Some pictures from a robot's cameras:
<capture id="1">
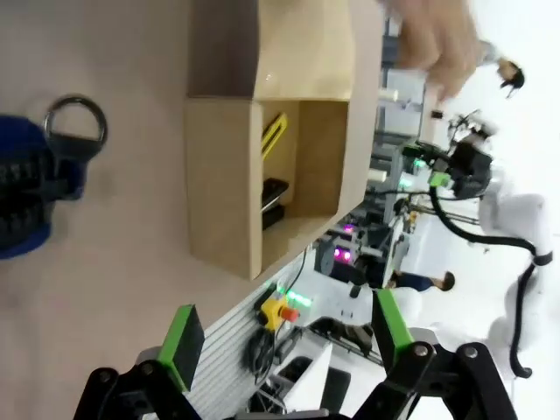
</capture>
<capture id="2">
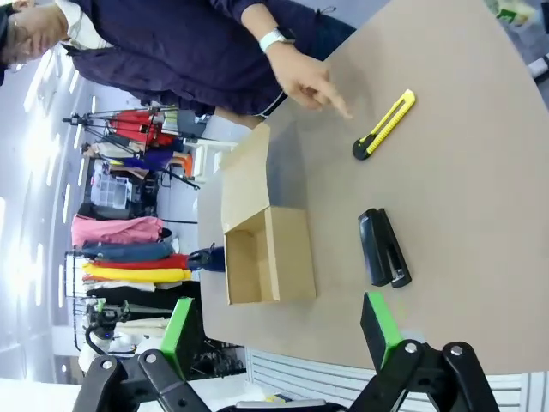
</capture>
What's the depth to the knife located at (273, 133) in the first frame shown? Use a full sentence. The z-distance from the camera to the knife located at (273, 133) in the first frame shown is 43.8 centimetres.
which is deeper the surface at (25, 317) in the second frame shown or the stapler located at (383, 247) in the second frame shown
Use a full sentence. When the surface at (25, 317) in the second frame shown and the stapler located at (383, 247) in the second frame shown are compared by camera distance, the farther is the surface at (25, 317) in the second frame shown.
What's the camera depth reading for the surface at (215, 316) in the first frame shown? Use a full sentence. The surface at (215, 316) in the first frame shown is at a depth of 43.2 centimetres.
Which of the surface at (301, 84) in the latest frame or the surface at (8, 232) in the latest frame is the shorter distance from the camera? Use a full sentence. Looking at the surface at (301, 84) in the latest frame and the surface at (8, 232) in the latest frame, the camera sits closer to the surface at (301, 84) in the latest frame.
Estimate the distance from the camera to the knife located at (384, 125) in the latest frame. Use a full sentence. The distance from the camera to the knife located at (384, 125) in the latest frame is 45.6 centimetres.
